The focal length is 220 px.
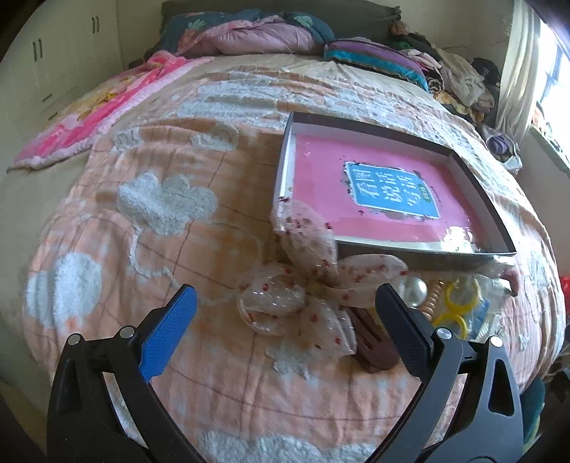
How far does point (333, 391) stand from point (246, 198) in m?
0.19

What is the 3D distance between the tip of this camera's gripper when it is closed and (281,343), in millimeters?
50

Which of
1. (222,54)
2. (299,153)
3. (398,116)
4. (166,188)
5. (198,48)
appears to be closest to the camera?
(166,188)

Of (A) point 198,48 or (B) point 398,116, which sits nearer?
(B) point 398,116

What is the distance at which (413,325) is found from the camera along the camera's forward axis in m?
0.07

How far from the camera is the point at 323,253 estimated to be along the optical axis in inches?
5.13

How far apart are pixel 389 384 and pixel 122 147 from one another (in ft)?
1.50

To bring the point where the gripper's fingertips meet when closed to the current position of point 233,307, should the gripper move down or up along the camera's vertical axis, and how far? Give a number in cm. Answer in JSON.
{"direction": "down", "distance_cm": 2.5}

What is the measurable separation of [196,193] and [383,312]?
8.08 inches

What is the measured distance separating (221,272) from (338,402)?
0.14m

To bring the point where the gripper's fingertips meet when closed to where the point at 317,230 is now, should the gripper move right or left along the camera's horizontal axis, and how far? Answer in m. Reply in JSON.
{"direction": "right", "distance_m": 0.020}

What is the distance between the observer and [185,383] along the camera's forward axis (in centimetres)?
11.8

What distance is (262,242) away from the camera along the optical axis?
0.19 m

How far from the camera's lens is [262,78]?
48.6 cm

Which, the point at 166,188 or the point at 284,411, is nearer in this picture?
the point at 284,411

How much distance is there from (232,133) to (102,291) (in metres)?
0.26

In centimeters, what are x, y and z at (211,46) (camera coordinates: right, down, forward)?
(-39.2, -96.9, 83.1)

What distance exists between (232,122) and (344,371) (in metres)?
0.36

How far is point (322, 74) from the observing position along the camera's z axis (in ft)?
2.09

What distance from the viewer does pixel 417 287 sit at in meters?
0.14

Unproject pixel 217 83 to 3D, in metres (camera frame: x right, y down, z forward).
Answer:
(-0.179, -0.383, 0.477)

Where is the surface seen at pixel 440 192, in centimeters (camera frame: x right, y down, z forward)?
(22.6, -5.0, 25.6)

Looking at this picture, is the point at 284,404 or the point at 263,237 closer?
the point at 284,404

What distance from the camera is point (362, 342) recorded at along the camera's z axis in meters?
0.14

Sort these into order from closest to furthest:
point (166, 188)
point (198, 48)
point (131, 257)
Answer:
point (131, 257), point (166, 188), point (198, 48)

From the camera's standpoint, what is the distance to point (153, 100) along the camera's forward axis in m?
0.43

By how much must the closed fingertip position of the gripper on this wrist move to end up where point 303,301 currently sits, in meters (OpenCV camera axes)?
(0.012, 0.012, 0.001)
